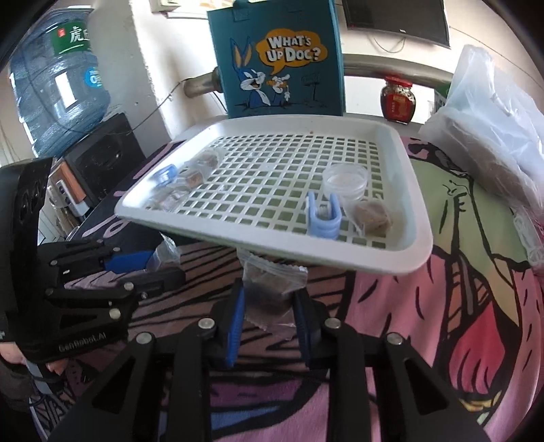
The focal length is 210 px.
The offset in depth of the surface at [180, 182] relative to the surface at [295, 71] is -10 cm.
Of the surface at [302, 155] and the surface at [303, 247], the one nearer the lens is the surface at [303, 247].
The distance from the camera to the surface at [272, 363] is 11 cm.
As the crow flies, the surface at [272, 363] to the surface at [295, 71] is 45 cm.
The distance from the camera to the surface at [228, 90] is 38 cm.
